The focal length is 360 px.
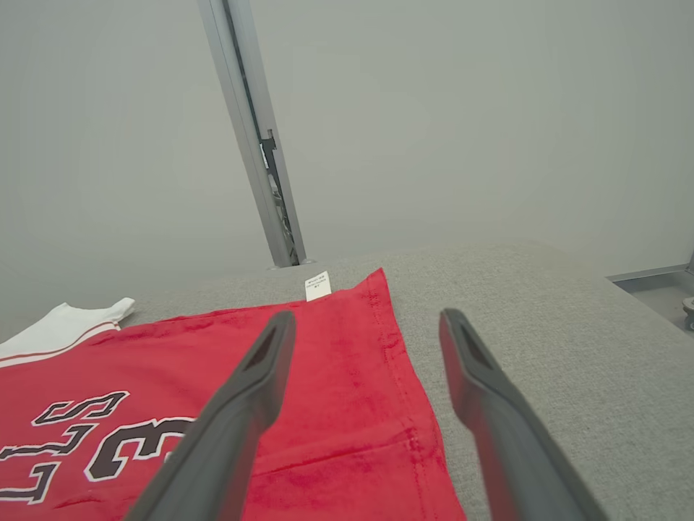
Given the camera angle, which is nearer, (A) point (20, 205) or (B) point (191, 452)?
(B) point (191, 452)

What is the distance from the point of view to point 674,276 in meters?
0.820

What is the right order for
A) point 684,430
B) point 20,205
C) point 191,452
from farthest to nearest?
point 20,205, point 684,430, point 191,452

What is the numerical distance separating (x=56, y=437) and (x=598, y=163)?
2.943ft

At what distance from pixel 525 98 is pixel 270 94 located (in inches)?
17.77

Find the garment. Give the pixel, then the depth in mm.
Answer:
(334, 405), 219 mm

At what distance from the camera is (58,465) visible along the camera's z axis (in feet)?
0.680

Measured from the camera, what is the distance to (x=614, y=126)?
26.45 inches

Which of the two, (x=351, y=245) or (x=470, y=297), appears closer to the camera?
(x=470, y=297)

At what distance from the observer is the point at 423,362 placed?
9.96 inches

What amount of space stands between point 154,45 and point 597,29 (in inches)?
28.87

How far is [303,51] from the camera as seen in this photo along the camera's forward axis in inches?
23.95

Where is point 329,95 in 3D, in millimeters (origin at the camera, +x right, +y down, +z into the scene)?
(-30, -282, 635)

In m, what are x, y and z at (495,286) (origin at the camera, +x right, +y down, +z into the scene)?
(0.144, 0.025, 0.338)

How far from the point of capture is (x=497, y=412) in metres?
0.068

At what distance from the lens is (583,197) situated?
728 millimetres

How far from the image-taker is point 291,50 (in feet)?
1.992

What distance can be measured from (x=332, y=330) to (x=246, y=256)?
501 millimetres
